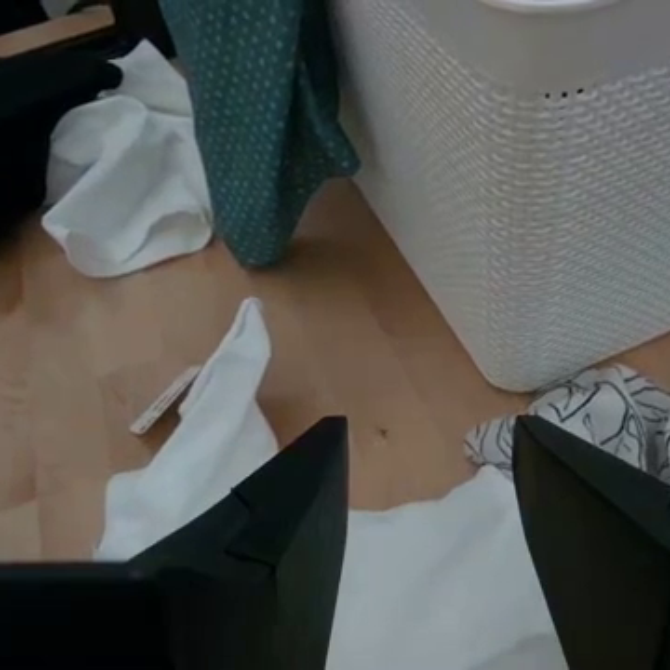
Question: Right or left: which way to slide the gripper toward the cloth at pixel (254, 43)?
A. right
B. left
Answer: B. left

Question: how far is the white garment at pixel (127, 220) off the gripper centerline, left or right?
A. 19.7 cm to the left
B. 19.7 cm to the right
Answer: A. 19.7 cm to the left

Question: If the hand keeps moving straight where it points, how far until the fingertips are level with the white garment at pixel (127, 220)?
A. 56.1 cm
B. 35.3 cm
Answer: B. 35.3 cm

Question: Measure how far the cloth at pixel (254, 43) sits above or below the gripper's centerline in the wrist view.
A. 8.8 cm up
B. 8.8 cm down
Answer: A. 8.8 cm up

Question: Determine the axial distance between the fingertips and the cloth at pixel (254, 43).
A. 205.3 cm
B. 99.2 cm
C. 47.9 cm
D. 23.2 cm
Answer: D. 23.2 cm

